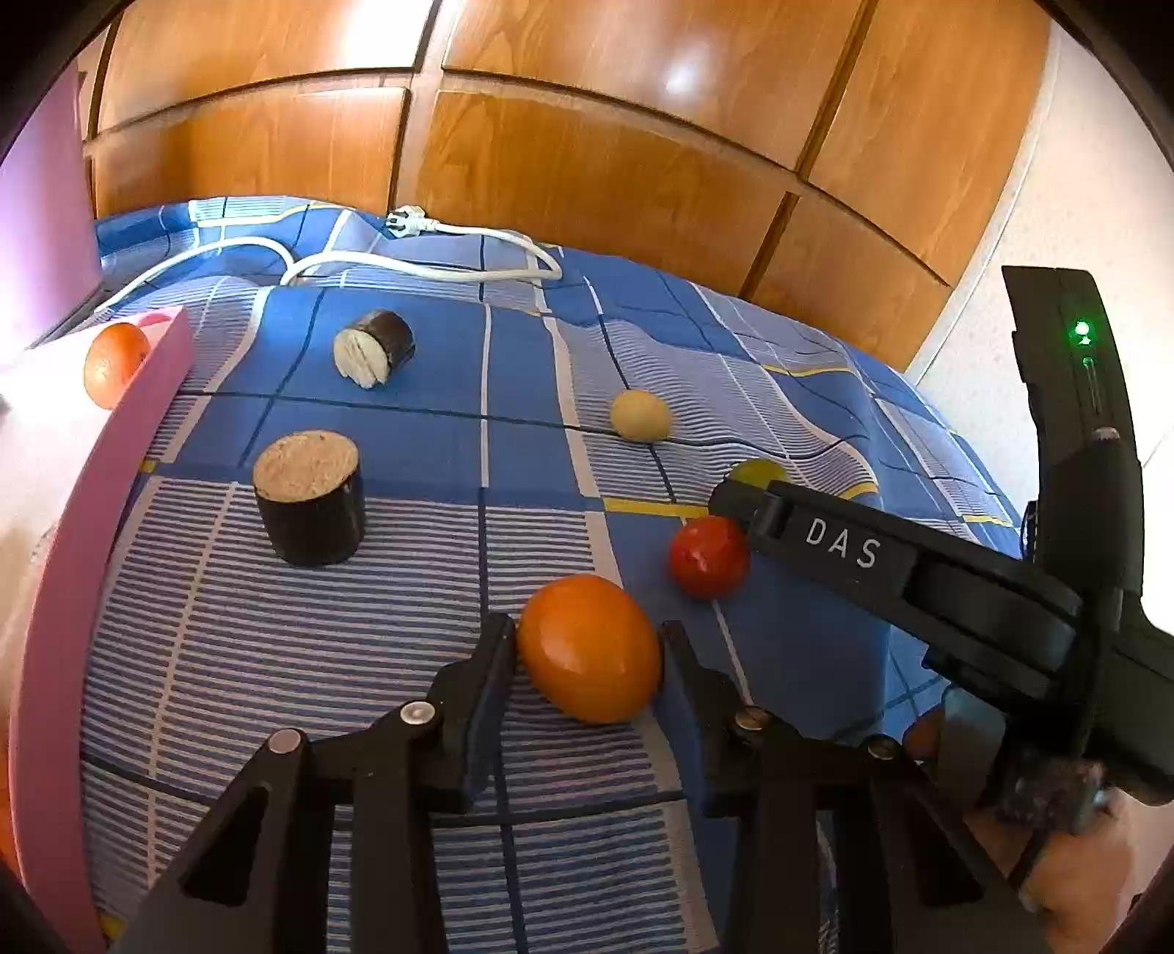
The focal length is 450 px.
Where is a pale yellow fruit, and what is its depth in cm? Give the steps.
Pixel: (640, 415)
Edges: (639, 442), (644, 390)
Apparent size = sqrt((644 - 639)**2 + (442 - 390)**2) = 52 px
Physical size ~ 2.4 cm
Distance = focal length * physical size / apparent size = 450 * 2.4 / 52 = 20.8 cm
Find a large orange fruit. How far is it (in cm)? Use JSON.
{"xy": [589, 648], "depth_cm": 10.3}
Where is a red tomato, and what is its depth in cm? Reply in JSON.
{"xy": [709, 556], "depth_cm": 14.2}
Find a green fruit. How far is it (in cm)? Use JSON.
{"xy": [758, 470], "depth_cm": 17.9}
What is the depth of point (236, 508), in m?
0.118
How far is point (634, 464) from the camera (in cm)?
19.5
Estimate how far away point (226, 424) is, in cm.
13.9
